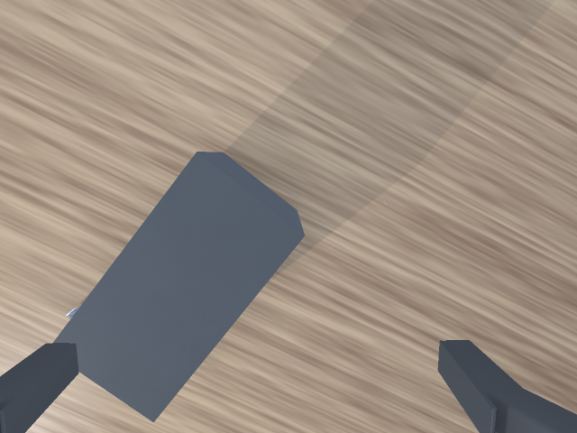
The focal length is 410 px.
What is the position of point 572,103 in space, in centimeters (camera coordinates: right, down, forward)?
(15.7, -6.3, 22.8)

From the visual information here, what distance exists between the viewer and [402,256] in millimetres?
240

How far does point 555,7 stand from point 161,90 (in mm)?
216

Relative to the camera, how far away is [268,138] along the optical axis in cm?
22.8

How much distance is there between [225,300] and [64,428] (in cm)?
17.1

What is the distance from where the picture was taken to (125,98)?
0.732 feet

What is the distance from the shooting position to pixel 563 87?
0.745 feet

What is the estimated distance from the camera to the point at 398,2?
8.61 inches

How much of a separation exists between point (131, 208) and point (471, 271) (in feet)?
0.65

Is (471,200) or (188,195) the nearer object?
(188,195)

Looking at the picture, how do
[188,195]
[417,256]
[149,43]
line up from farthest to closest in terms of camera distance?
[417,256], [149,43], [188,195]

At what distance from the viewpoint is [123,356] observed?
0.548 feet

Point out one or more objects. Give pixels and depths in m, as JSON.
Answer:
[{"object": "block", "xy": [181, 282], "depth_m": 0.163}]

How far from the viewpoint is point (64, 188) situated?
230mm

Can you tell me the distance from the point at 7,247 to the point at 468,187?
0.866 ft

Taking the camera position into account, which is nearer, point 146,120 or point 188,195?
point 188,195

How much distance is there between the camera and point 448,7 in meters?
0.22

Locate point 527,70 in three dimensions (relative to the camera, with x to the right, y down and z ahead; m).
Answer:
(0.131, -0.080, 0.225)
